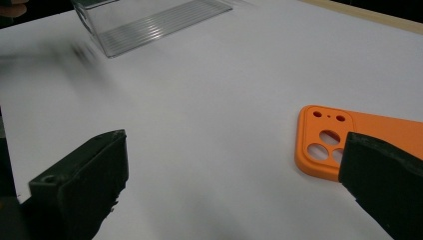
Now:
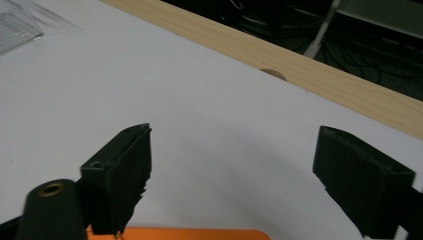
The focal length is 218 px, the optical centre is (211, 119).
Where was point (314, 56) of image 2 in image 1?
out of view
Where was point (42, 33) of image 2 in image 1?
[231, 8]
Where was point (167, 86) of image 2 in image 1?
[343, 42]
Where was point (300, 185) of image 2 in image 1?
out of view
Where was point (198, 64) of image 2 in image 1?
[366, 31]
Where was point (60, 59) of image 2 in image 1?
[250, 22]
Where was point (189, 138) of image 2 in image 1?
[376, 74]
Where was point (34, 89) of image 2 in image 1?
[239, 37]
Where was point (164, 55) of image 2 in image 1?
[333, 24]
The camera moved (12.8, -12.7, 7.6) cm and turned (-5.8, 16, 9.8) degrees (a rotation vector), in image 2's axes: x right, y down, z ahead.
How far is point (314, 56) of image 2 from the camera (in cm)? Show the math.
Same point in image 1: out of view, so can't triangulate
Depth ~ 139.2 cm
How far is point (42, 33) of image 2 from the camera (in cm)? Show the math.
Same point in image 1: (231, 8)
Lens distortion: small
Corrected for the turn = (231, 8) rotated by (5.8, -16, -9.8) degrees = (146, -21)
Shift in x = 146 - 42 = 104 px
Pixels from centre = 146 - 211 = -65 px
Depth = (focal length * move right - pixels from centre * move ahead) / shift = (218 * 12.8 - (-65) * 7.6) / 104 = (2790.4 - (-494)) / 104 = 3284.4 / 104 = 31.6 cm
